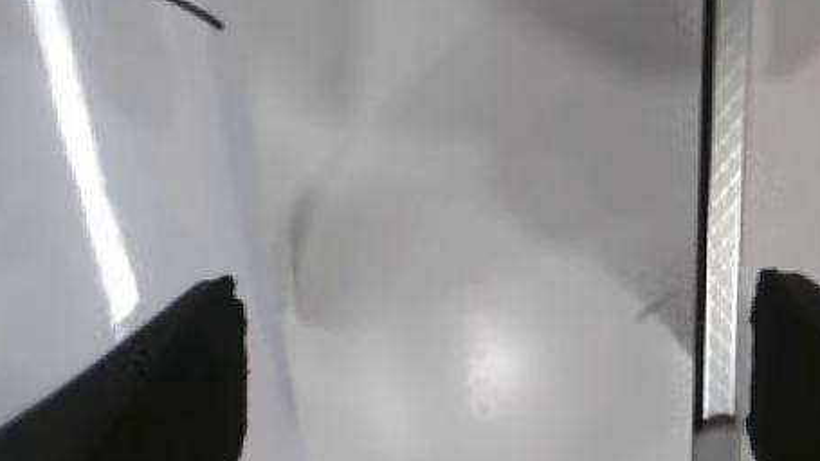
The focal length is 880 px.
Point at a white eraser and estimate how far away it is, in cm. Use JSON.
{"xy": [478, 143], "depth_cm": 11.9}
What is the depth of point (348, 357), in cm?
13.4
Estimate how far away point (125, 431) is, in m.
0.086
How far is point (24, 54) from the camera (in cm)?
15.7
